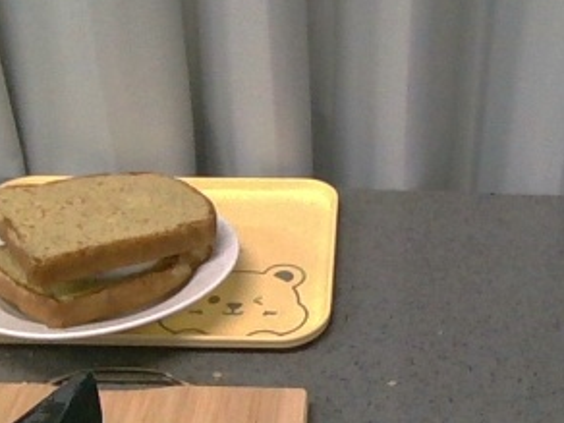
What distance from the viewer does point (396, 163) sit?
2.350 ft

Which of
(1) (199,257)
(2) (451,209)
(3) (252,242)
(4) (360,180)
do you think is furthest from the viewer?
(4) (360,180)

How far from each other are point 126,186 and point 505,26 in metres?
0.351

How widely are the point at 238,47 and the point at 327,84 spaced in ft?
0.318

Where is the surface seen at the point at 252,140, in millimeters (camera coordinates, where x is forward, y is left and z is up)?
(720, 27, 66)

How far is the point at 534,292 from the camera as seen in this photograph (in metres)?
0.568

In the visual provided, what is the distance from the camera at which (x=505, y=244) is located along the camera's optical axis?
2.080ft

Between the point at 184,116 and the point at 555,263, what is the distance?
35.7 cm

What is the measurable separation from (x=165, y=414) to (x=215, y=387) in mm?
33

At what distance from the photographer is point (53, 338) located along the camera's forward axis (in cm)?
49.7

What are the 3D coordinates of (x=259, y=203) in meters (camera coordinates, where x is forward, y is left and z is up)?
(0.700, 0.019, 0.007)

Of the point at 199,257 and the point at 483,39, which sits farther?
the point at 483,39

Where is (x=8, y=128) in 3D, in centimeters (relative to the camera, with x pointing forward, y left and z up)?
(74.5, 25.6, 7.8)

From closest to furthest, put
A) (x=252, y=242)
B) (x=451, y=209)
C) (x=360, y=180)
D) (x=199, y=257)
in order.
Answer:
(x=199, y=257)
(x=252, y=242)
(x=451, y=209)
(x=360, y=180)

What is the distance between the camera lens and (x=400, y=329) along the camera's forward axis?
0.537 meters

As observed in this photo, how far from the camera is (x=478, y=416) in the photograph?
1.501ft

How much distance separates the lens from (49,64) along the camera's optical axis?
70.2 centimetres

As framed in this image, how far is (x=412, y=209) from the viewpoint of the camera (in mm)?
692

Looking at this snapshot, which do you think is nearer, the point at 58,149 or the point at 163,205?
the point at 163,205

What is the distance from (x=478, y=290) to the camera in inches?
22.58

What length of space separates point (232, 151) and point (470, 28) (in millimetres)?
246

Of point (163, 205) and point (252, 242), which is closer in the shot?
point (163, 205)

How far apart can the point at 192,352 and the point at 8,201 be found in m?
0.167
